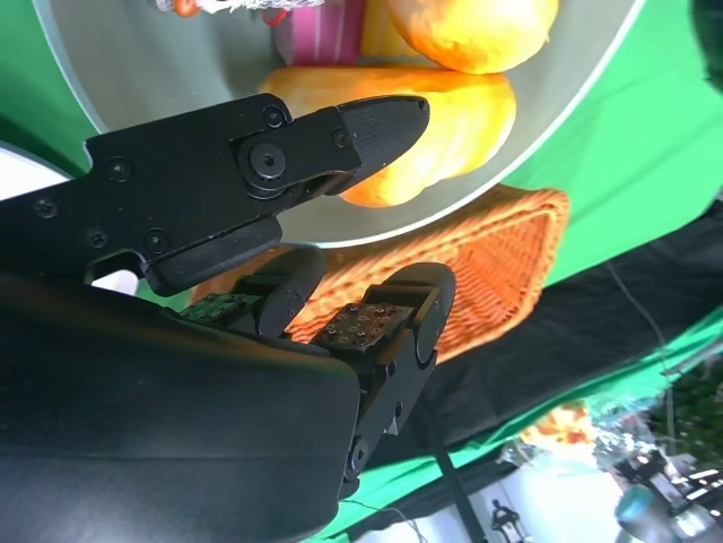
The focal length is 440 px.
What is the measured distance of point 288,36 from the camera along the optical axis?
0.618 ft

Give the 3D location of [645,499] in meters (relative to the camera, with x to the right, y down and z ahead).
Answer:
(0.772, 0.633, 1.201)

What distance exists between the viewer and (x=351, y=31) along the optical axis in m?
0.191

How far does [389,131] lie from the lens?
0.103m

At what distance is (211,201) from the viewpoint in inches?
3.00

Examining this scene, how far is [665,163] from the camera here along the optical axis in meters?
0.451

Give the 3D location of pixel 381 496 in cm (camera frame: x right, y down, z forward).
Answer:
(2.9, 43.8, 84.8)

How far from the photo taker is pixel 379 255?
0.252m

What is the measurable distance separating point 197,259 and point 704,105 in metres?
0.493

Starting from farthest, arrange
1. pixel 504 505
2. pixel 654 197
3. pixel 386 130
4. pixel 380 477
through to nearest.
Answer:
1. pixel 504 505
2. pixel 380 477
3. pixel 654 197
4. pixel 386 130

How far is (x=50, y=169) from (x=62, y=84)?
39 mm

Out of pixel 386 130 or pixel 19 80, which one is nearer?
pixel 386 130

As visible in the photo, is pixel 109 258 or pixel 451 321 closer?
pixel 109 258

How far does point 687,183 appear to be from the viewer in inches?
19.74

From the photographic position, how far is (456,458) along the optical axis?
2.687 feet

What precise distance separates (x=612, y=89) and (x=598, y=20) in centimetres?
20.0

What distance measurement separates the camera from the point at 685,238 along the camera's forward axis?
881 mm

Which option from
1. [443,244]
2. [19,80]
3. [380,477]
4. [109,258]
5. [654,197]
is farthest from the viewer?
[380,477]

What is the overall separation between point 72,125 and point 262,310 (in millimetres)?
167

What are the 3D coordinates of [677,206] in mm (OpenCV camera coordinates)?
(386, -79, 540)

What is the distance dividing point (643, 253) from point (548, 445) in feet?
1.423

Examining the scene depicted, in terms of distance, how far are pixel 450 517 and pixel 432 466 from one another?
86.5cm
